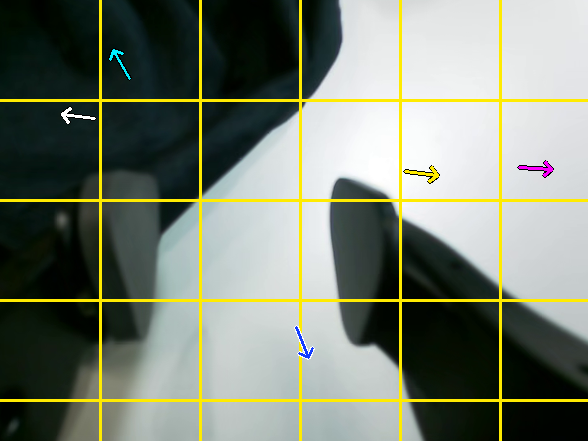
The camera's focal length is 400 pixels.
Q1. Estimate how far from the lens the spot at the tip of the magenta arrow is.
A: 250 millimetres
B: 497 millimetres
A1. A

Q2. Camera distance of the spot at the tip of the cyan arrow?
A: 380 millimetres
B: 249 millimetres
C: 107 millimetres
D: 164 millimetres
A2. D

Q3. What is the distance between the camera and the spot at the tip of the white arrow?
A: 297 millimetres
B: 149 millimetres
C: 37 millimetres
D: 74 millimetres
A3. B

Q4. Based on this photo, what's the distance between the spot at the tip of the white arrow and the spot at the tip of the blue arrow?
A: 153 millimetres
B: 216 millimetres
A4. A

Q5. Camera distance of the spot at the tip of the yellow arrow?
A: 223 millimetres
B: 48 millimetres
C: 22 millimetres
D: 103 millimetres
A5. A

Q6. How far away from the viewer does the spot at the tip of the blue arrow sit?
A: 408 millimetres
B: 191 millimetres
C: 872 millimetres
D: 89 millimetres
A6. B

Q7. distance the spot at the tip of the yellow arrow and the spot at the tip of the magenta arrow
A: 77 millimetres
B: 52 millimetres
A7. A

